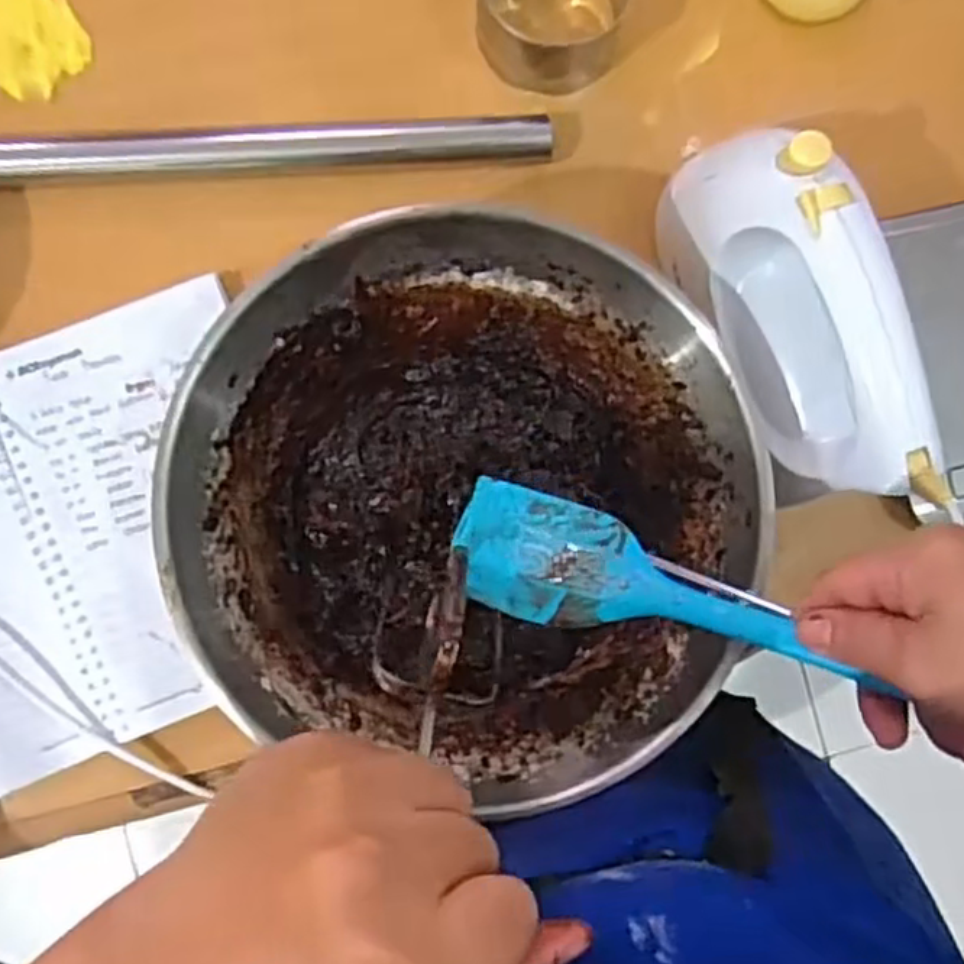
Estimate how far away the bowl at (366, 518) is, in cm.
45.4
